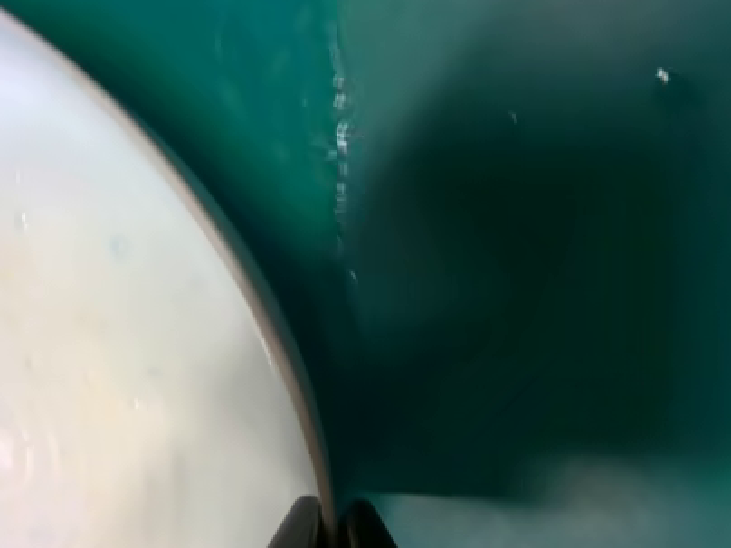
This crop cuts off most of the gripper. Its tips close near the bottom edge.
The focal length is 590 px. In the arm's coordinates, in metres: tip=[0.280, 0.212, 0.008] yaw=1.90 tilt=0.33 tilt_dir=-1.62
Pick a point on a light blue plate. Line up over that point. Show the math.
Light blue plate: at (29, 353)
Where the gripper would land: (352, 484)
Error right in the image: about -0.064 m
Error up in the image: about 0.020 m
Image right, in the arm's axes = (cos(yaw), sin(yaw)) = (cos(1.90), sin(1.90)) = (-0.323, 0.946)
Image up, in the arm's axes = (-sin(yaw), cos(yaw)) = (-0.946, -0.323)
Move = error right * image right + error up * image up = -0.064 * (-0.323, 0.946) + 0.020 * (-0.946, -0.323) = (0.002, -0.067) m
New position = tip + move = (0.280, 0.212) + (0.002, -0.067) = (0.282, 0.145) m
Length of the move = sqrt(0.002^2 + (-0.067)^2) = 0.067 m
Lined up already (within 0.02 m)? 0.067 >= 0.02, so no
